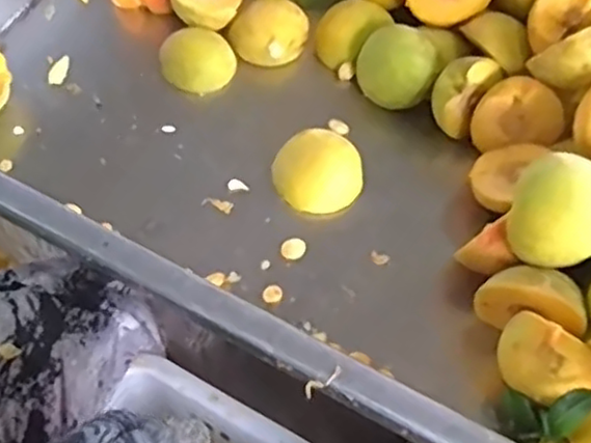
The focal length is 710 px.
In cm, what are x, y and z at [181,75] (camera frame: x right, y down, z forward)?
(-8.8, -11.1, 54.9)

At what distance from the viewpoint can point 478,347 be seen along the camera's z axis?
464 mm

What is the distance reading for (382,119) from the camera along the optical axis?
55.3 centimetres

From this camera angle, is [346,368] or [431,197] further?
[431,197]

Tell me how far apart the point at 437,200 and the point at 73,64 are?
302 millimetres

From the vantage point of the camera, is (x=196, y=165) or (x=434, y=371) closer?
(x=434, y=371)

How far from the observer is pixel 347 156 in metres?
0.499

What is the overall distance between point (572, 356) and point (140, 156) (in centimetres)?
31.6

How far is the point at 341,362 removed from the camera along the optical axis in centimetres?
38.1

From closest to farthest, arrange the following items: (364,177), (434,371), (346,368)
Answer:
(346,368)
(434,371)
(364,177)

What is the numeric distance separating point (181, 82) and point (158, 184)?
9.1cm

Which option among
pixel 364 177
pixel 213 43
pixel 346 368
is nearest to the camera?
pixel 346 368

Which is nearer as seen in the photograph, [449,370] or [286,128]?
[449,370]

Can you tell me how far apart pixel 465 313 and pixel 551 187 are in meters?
0.109

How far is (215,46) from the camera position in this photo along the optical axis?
21.97 inches

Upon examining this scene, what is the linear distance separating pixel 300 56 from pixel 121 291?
0.236 meters

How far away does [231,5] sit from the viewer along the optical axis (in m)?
0.570

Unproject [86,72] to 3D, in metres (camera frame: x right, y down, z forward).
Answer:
(-0.166, -0.118, 0.565)

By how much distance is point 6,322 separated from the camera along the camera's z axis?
45.0cm

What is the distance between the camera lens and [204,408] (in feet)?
1.769

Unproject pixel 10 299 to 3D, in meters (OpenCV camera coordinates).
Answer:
(-0.189, 0.052, 0.459)

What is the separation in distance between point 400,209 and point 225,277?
0.133m

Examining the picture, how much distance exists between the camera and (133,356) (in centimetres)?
55.1
